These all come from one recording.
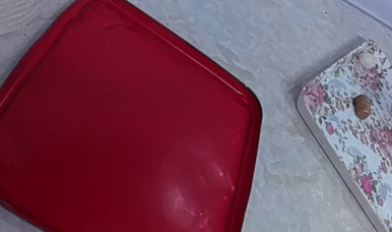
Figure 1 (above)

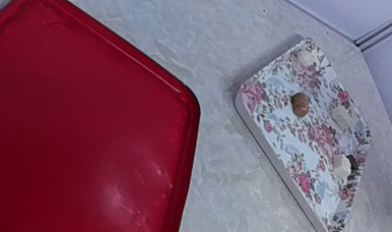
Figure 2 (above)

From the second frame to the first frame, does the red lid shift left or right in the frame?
right
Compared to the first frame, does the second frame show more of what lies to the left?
no
